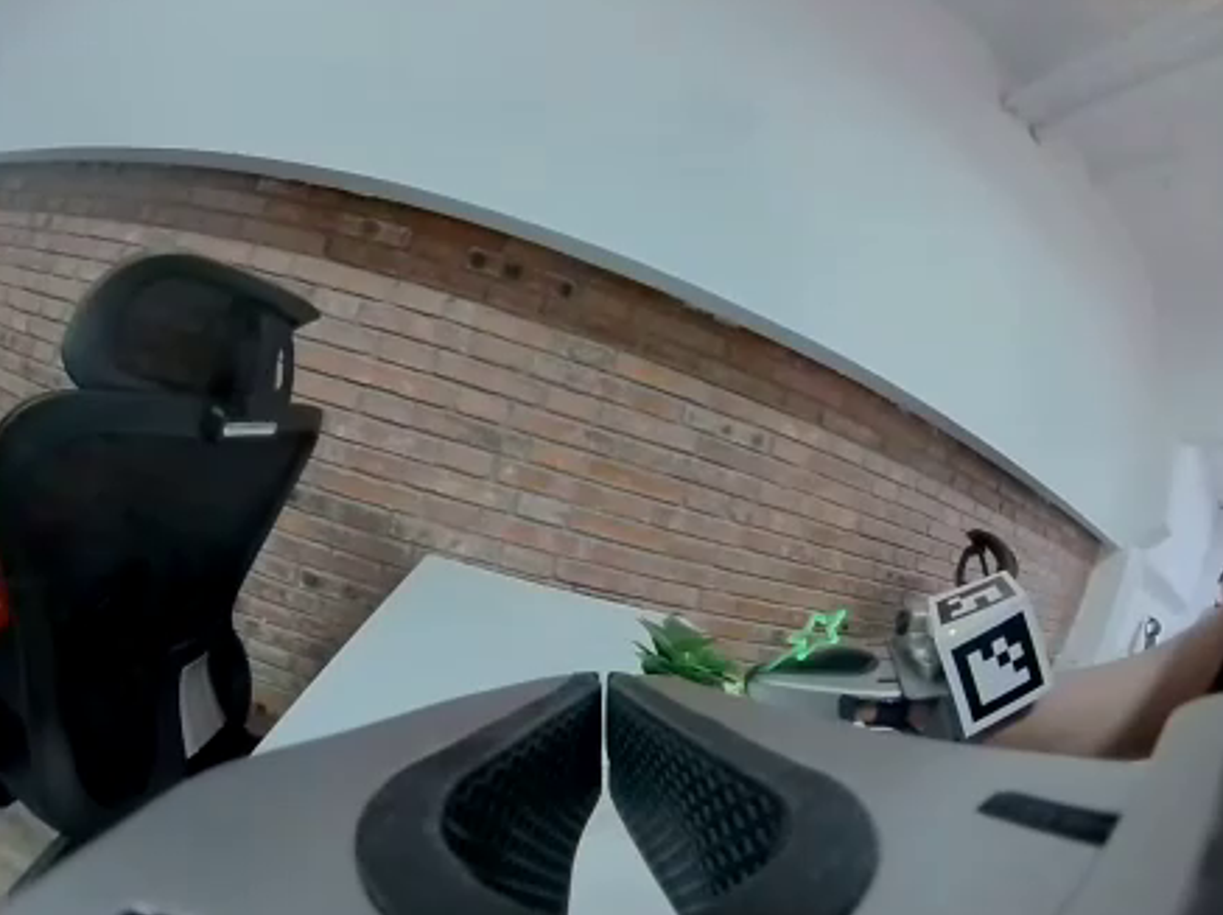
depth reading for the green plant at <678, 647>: 0.474m
